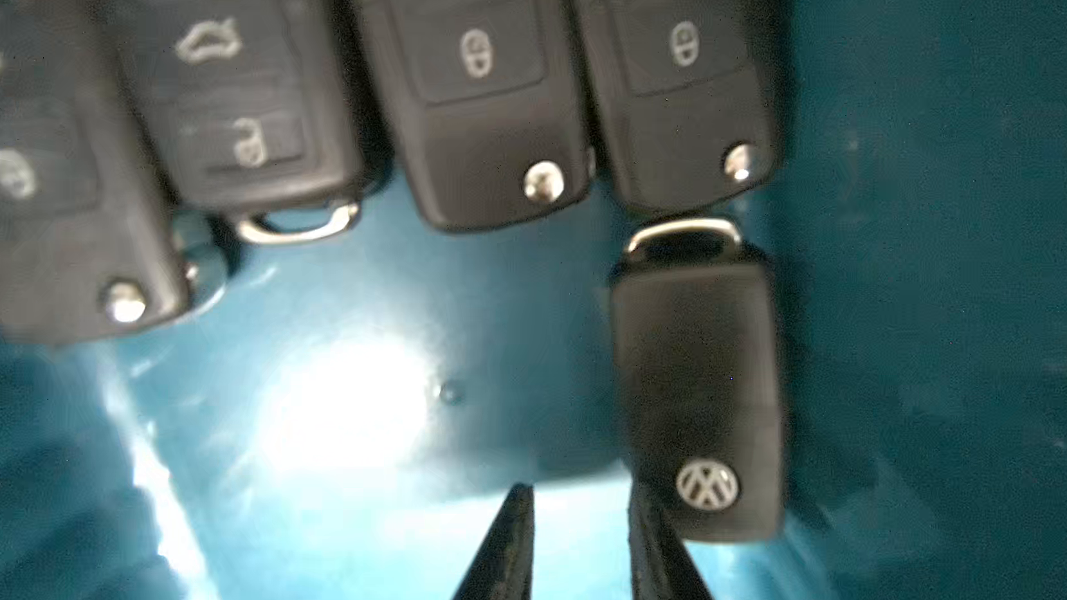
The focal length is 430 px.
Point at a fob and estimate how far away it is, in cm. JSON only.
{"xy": [694, 319], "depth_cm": 8.1}
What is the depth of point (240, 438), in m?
0.096
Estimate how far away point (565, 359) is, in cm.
9.8
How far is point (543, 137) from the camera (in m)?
0.071
